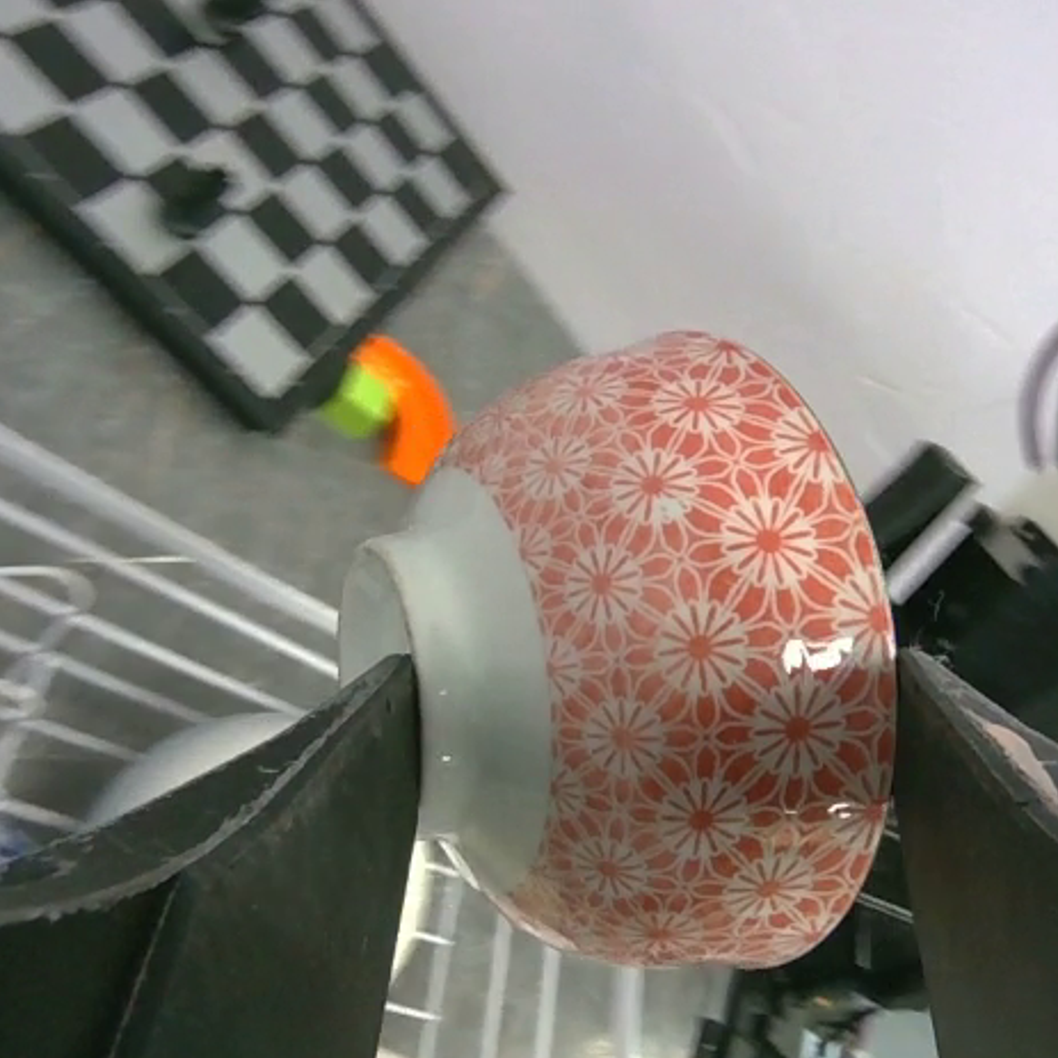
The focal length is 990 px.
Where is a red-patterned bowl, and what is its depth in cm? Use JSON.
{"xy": [622, 590], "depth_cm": 12.8}
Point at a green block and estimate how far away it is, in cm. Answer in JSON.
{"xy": [359, 412], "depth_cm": 50.1}
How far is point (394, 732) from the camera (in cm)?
11.9
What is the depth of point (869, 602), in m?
0.132
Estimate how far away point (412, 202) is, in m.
0.595
